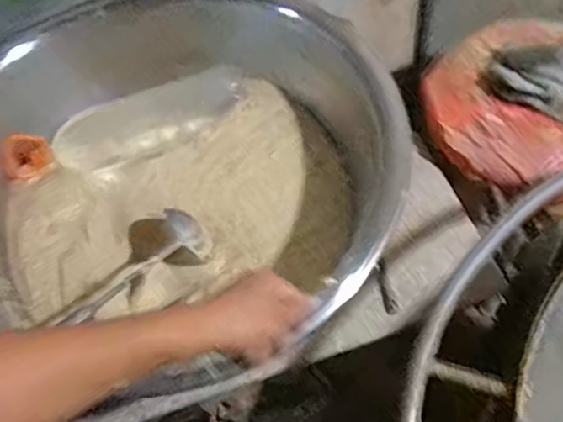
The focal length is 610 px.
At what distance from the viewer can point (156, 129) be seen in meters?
0.959

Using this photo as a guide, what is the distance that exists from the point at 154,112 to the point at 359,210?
1.210 ft

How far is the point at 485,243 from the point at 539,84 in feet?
1.116

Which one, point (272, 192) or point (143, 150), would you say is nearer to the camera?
point (272, 192)

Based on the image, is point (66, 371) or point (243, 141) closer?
point (66, 371)

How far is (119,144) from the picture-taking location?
0.945m

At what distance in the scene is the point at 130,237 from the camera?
2.814ft

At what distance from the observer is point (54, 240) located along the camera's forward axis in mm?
847

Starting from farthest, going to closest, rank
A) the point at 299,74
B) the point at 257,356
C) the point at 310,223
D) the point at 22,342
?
the point at 299,74, the point at 310,223, the point at 257,356, the point at 22,342

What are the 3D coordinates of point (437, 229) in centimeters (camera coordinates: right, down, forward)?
(21.6, 2.6, 85.2)

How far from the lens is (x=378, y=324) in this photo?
78.2 cm

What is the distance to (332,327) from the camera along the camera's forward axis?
775 mm

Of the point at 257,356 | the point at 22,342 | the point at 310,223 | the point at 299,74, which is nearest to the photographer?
the point at 22,342

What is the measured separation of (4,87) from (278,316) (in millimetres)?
566

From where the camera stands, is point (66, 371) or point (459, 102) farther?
point (459, 102)

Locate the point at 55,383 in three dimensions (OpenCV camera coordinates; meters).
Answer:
(-0.158, 0.121, 0.424)

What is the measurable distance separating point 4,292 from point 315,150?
0.451m

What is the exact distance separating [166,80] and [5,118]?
23.7 cm

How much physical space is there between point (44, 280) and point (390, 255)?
18.80 inches

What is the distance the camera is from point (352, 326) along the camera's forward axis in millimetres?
778

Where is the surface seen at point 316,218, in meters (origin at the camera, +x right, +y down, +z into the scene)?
(0.047, 0.011, 0.824)

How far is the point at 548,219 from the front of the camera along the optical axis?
35.73 inches

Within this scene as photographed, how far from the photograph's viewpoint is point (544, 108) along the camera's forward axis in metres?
0.855
